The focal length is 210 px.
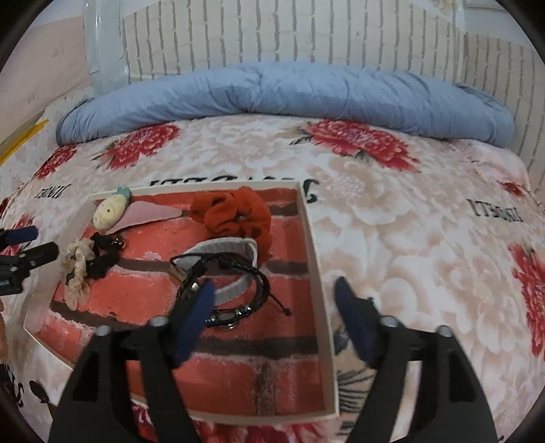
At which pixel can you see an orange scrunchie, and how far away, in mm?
[235, 212], 196 mm

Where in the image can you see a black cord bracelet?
(231, 283)

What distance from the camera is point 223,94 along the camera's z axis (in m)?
0.502

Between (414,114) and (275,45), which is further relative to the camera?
(275,45)

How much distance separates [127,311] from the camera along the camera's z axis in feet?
0.515

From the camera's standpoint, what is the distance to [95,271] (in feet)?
0.563

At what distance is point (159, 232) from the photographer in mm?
230

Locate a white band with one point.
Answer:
(224, 249)

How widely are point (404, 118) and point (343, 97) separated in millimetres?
194

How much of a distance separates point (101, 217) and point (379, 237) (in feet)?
1.123

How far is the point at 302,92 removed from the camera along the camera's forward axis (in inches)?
19.09

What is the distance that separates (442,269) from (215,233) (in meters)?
0.258

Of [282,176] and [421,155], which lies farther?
[421,155]

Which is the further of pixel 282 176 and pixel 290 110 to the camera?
pixel 290 110

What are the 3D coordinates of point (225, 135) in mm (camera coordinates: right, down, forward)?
(-107, -198, 435)

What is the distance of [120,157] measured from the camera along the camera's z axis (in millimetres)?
403

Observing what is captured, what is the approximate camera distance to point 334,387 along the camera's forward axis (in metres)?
0.098

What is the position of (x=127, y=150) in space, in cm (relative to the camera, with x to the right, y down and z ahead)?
(-38.1, -19.0, 42.5)

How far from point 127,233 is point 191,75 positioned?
0.607 meters

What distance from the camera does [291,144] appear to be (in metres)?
0.396
